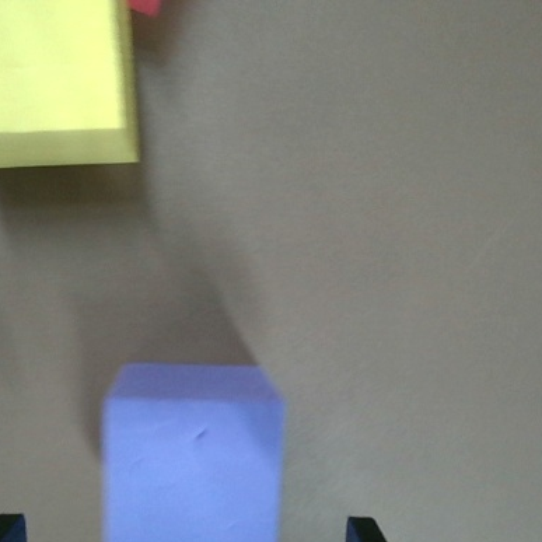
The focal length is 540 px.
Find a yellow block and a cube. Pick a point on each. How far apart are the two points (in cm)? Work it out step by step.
Yellow block: at (21, 83), depth ≈ 16.4 cm
Cube: at (192, 430), depth ≈ 18.2 cm
Gap across the image ≈ 12.0 cm
Depth gap = 18.2 - 16.4 = 1.8 cm
Distance = sqrt(gap across the image^2 + depth gap^2) = sqrt(12.0^2 + 1.8^2) = 12.1 cm
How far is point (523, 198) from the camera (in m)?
0.239
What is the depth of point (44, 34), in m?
0.162
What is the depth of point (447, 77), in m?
0.229
